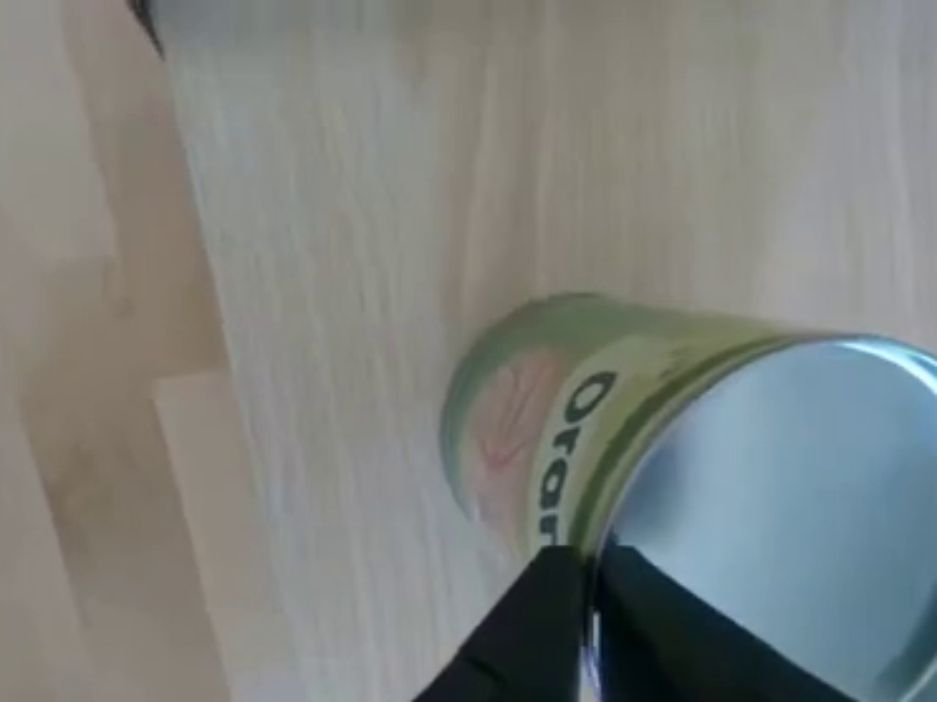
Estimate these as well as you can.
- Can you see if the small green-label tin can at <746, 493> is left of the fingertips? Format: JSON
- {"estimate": false}
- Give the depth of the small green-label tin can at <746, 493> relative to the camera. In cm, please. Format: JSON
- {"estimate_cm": 12.3}
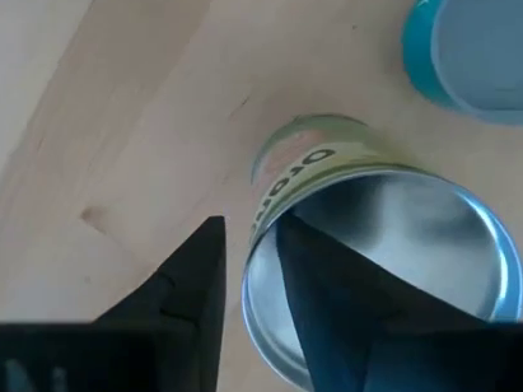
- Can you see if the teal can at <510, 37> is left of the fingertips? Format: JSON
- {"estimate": false}
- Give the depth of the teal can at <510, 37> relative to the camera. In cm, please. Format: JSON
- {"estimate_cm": 14.5}
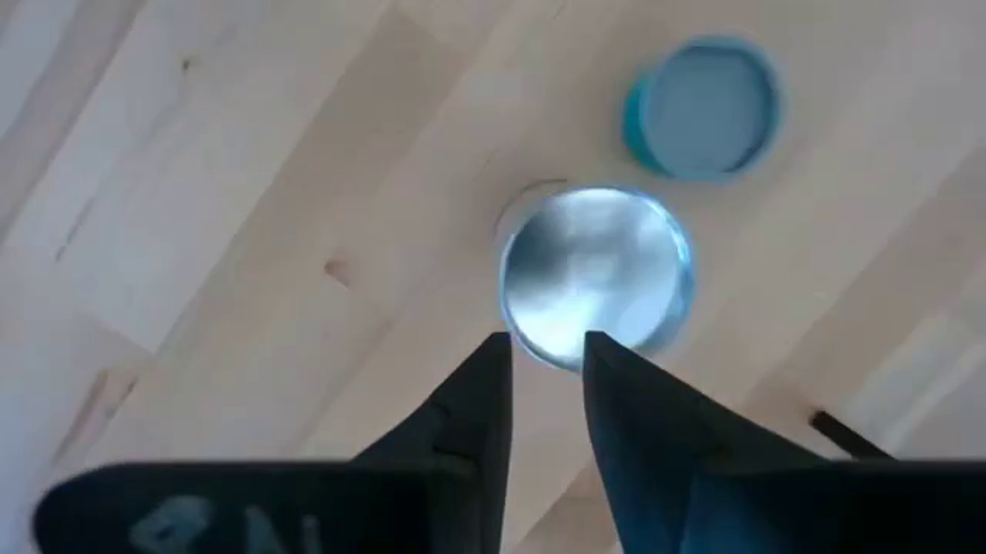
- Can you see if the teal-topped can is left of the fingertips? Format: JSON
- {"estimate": false}
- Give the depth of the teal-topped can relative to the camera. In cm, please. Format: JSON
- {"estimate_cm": 23.1}
